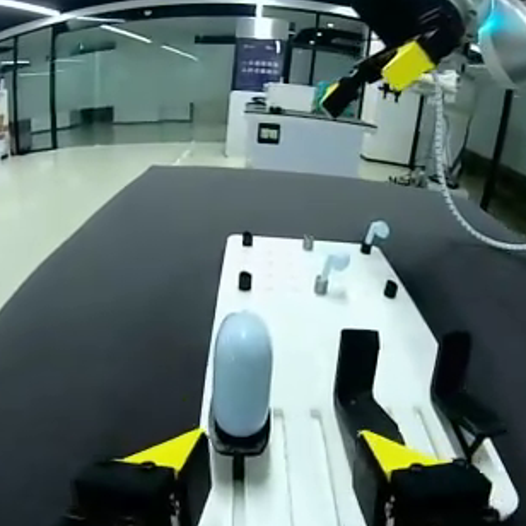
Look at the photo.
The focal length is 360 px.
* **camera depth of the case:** 0.134 m
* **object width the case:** 0.023 m
